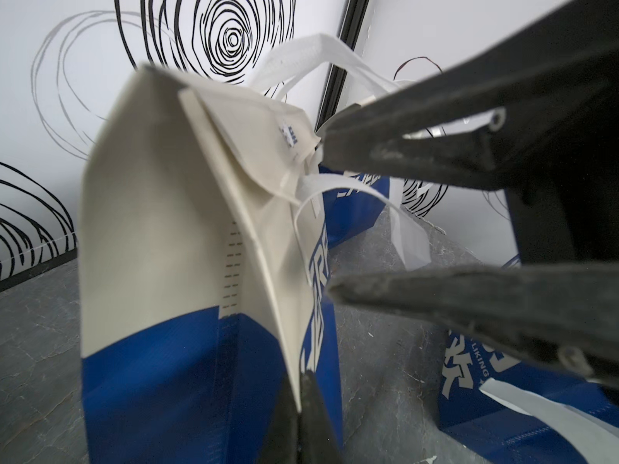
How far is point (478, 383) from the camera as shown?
30.0 centimetres

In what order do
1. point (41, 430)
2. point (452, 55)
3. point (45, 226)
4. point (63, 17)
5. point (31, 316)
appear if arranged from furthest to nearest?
point (452, 55), point (45, 226), point (31, 316), point (63, 17), point (41, 430)

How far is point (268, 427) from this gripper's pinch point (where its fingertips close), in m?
0.03

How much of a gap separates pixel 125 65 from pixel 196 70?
0.11 metres

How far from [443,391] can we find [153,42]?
1.922ft

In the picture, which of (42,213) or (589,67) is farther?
(42,213)

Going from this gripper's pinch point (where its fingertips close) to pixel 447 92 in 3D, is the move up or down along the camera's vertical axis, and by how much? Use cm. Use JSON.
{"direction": "up", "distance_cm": 8.0}

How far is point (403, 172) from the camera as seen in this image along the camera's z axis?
0.09 m

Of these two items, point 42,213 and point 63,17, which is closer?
point 63,17

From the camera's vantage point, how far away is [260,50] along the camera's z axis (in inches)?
19.06

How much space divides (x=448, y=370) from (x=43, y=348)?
500 millimetres

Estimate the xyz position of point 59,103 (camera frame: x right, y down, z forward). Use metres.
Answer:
(-0.304, -0.147, 0.301)

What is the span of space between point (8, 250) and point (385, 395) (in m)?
0.55

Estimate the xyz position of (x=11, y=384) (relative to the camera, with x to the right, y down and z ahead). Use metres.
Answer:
(-0.321, 0.153, 0.259)

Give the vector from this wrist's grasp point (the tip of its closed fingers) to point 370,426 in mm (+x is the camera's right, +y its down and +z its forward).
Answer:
(81, 176, 231)

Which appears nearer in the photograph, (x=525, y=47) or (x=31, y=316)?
(x=525, y=47)

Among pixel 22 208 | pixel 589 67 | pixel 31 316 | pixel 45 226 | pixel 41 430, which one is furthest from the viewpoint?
pixel 45 226

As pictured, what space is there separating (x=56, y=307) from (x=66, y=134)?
0.691 ft

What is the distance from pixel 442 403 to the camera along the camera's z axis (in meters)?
0.35

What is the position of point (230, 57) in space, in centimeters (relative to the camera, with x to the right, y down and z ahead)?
(-13.8, -28.1, 44.3)

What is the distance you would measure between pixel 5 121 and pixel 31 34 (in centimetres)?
9.4

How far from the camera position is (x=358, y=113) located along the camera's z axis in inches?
2.53

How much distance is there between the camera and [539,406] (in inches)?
7.58

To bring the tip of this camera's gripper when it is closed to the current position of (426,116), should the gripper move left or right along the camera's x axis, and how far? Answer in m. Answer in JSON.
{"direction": "right", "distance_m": 0.032}

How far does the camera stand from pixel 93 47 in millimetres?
298

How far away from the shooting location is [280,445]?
0.06m

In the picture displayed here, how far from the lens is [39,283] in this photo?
32.9 centimetres
